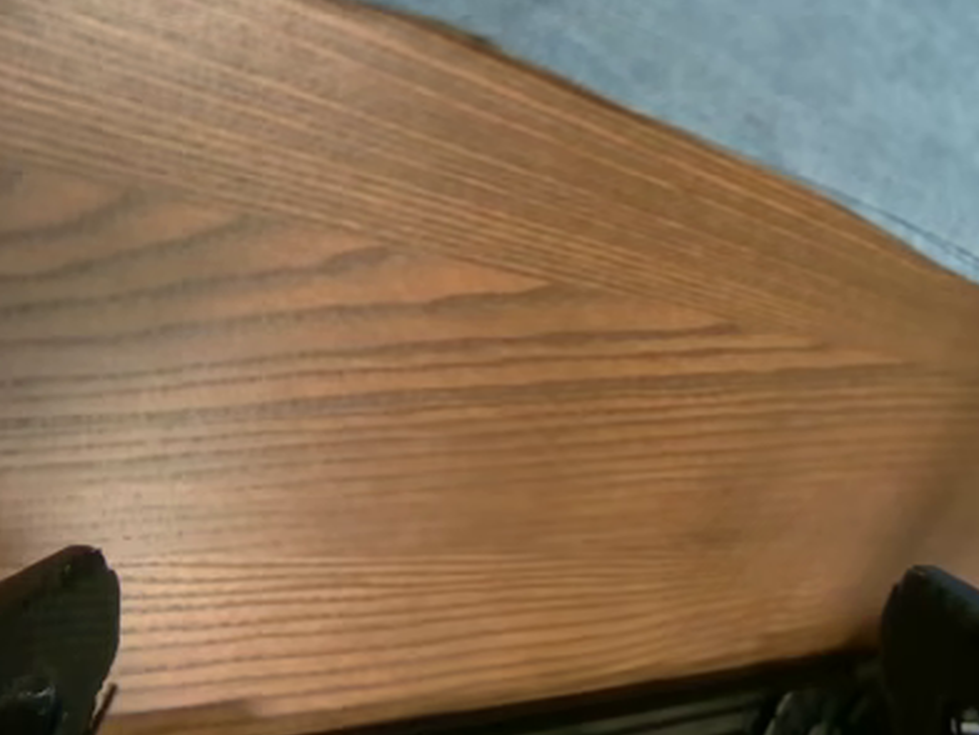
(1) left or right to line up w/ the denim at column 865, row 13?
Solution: right
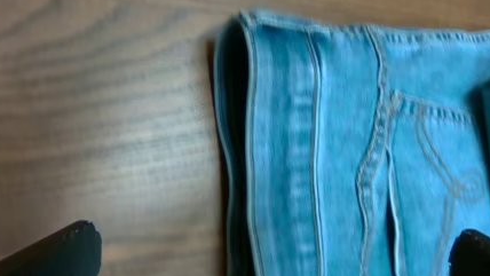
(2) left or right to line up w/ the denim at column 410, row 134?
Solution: right
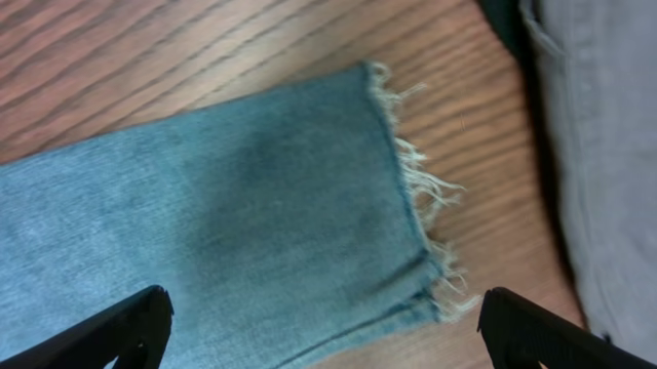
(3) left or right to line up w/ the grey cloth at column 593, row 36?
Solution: right
